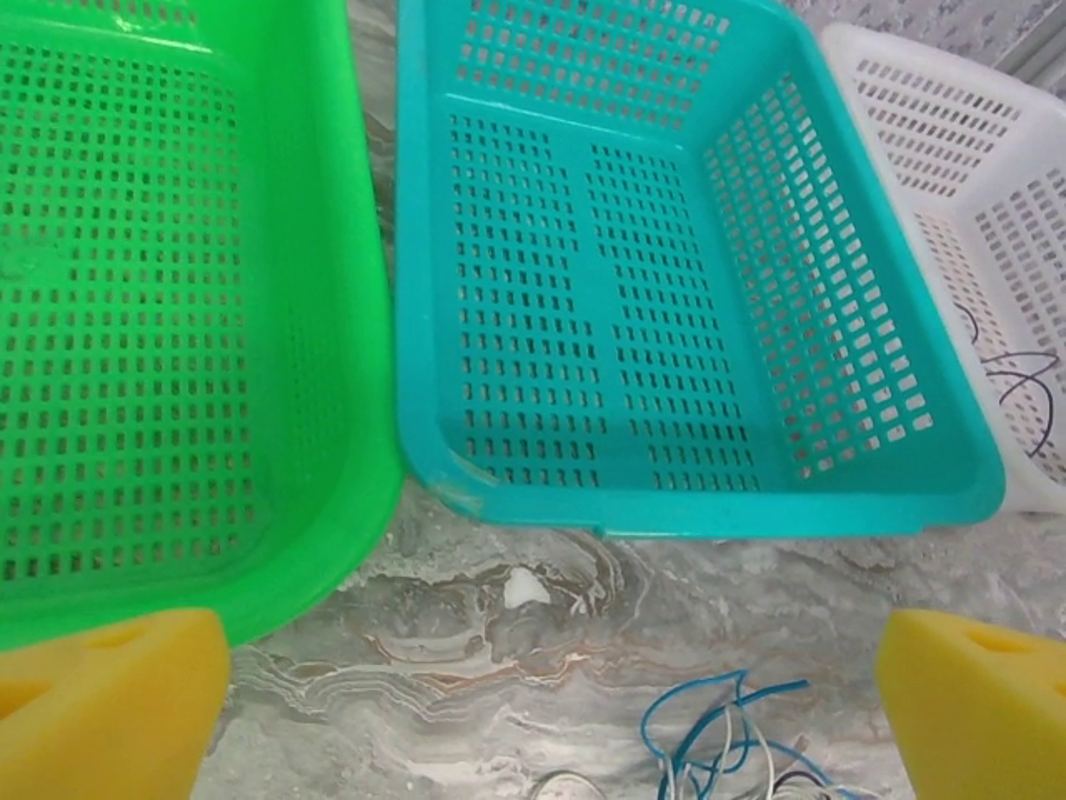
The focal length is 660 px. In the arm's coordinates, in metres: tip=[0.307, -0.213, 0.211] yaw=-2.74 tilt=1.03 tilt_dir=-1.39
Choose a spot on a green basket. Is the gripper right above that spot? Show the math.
Green basket: at (197, 440)
Spot straight below the gripper: (375, 738)
Error right in the picture ≈ -0.091 m
Error up in the picture ≈ 0.109 m
Picture right, in the arm's axes = (cos(yaw), sin(yaw)) = (cos(-2.74), sin(-2.74)) = (-0.920, -0.391)
Picture up, in the arm's axes = (-sin(yaw), cos(yaw)) = (0.391, -0.920)
Move = error right × picture right + error up × picture up = -0.091 × (-0.920, -0.391) + 0.109 × (0.391, -0.920) = (0.126, -0.065) m
New position = tip + move = (0.307, -0.213) + (0.126, -0.065) = (0.433, -0.278) m
Length of the move = √(0.126² + (-0.065)²) = 0.142 m
Lined up (within 0.02 m)? 0.142 ≥ 0.02, so no
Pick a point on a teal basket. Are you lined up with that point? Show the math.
Teal basket: at (672, 332)
Spot straight below the gripper: (375, 738)
Error right in the picture ≈ 0.144 m
Error up in the picture ≈ 0.221 m
Picture right, in the arm's axes = (cos(yaw), sin(yaw)) = (cos(-2.74), sin(-2.74)) = (-0.920, -0.391)
Picture up, in the arm's axes = (-sin(yaw), cos(yaw)) = (0.391, -0.920)
Move = error right × picture right + error up × picture up = 0.144 × (-0.920, -0.391) + 0.221 × (0.391, -0.920) = (-0.046, -0.260) m
New position = tip + move = (0.307, -0.213) + (-0.046, -0.260) = (0.261, -0.473) m
Length of the move = √((-0.046)² + (-0.260)²) = 0.264 m
Lined up (within 0.02 m)? 0.264 ≥ 0.02, so no
